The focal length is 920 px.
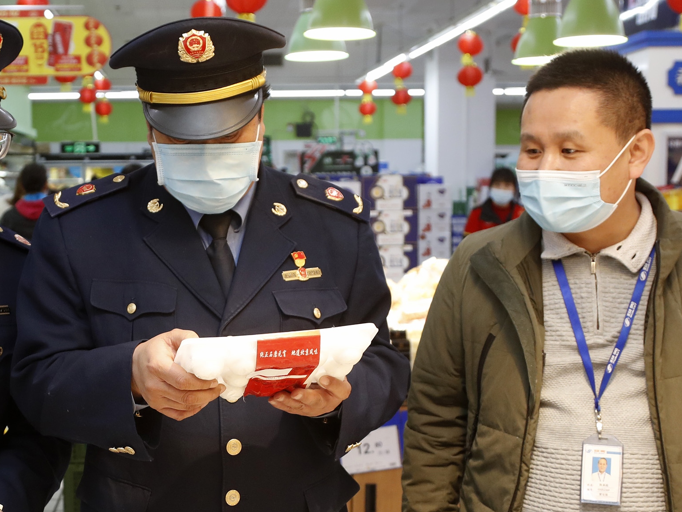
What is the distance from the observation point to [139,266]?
1766 millimetres

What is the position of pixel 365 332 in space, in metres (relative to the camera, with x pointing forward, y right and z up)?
(1.40, 0.04, -0.12)

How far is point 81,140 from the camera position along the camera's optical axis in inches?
995

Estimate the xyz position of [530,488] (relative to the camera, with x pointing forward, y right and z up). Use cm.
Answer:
(196, 39, -49)

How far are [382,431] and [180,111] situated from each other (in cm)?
275

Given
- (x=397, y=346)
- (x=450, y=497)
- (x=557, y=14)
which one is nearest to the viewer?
(x=450, y=497)

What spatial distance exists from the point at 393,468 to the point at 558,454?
2384 mm

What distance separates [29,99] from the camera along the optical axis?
21505 millimetres

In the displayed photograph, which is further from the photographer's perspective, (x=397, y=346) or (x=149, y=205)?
(x=397, y=346)

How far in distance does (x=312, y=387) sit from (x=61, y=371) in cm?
46

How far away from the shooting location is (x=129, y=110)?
2598 cm

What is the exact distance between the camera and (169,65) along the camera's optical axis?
5.58 ft

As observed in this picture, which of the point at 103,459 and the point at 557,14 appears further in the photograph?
the point at 557,14

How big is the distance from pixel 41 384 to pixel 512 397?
0.97 metres

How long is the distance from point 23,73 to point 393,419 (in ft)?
22.8

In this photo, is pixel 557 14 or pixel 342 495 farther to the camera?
pixel 557 14

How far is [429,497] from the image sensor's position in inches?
83.2

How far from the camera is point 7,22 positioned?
1919mm

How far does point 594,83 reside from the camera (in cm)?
198

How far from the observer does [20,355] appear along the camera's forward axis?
1.69 m

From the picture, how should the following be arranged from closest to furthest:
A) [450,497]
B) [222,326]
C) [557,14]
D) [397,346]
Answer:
[222,326] < [450,497] < [397,346] < [557,14]

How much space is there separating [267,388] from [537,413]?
2.56ft

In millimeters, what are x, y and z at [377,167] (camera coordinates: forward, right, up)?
(15611, 579, 1467)
